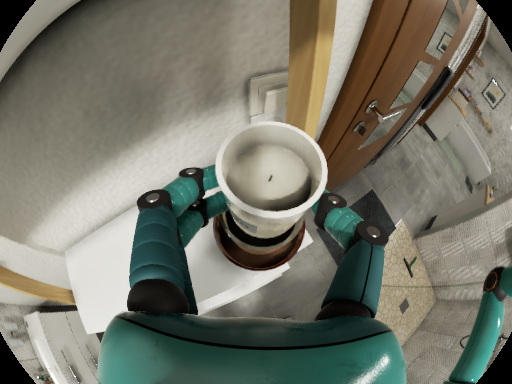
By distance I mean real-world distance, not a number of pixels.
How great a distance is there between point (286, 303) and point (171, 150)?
124.7 cm

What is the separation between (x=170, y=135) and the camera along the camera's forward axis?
0.225m

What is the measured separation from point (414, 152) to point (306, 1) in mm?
2713

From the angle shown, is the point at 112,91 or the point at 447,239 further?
the point at 447,239

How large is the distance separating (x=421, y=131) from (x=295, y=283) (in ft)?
10.170

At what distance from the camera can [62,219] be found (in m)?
0.187

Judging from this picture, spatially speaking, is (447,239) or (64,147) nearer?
(64,147)

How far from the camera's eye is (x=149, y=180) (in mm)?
275

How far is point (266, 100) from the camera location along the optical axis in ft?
0.780

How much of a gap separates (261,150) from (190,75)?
0.141m

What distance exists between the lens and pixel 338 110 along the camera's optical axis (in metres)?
0.355

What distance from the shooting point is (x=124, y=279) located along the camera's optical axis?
0.243 meters

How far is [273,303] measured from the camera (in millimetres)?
1076

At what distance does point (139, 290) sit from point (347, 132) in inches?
22.92

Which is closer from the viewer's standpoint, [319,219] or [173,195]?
[173,195]

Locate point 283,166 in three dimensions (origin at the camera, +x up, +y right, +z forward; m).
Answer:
(0.017, 0.018, 0.113)

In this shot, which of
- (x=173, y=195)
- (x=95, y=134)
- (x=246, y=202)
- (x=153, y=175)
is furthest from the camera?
(x=153, y=175)

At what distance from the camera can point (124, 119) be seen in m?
0.158

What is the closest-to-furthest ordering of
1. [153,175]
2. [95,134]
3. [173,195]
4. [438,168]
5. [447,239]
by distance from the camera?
[173,195] → [95,134] → [153,175] → [447,239] → [438,168]

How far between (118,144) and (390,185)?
2.046 metres

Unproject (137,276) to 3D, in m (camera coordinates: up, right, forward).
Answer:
(-0.024, -0.034, 0.038)

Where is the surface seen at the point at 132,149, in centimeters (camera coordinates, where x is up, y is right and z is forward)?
(6.0, -17.5, 20.2)

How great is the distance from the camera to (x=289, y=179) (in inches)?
4.32
